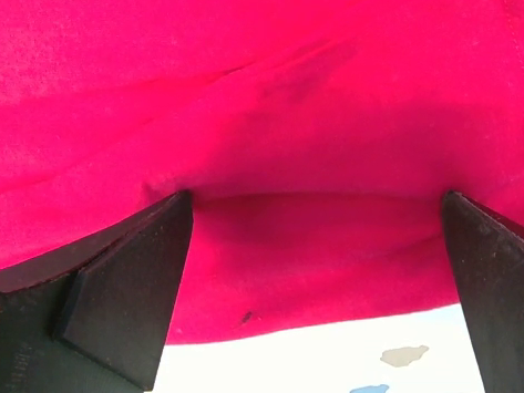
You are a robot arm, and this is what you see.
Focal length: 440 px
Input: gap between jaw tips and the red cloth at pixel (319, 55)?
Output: 50mm
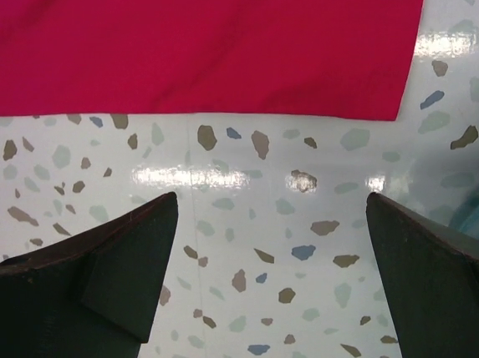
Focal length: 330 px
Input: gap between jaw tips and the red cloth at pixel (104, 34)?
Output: 183mm
